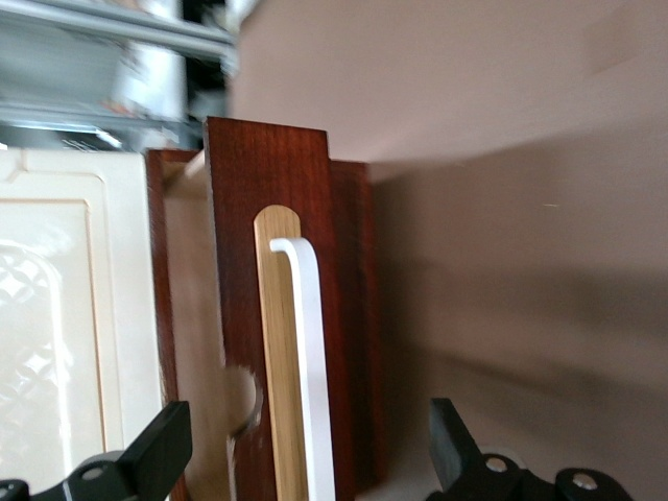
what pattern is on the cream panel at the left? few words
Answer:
diamond lattice
Which object lies further away from the lens, the point at (449,379) or the point at (71,396)?
Answer:
Probably the point at (449,379).
How far away from the viewer does the handle seen at (308,365) sit, in inches? No need to be exact.
Answer:
Maybe 9 inches.
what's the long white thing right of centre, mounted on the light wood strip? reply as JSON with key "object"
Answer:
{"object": "handle"}
How far off is the point at (353,330) from whoever took this picture, in inches? No need to be exact.
Answer:
The point at (353,330) sits about 16 inches away.
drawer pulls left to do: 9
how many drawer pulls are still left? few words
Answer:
9 drawer pulls
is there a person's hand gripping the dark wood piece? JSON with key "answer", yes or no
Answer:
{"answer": "no"}
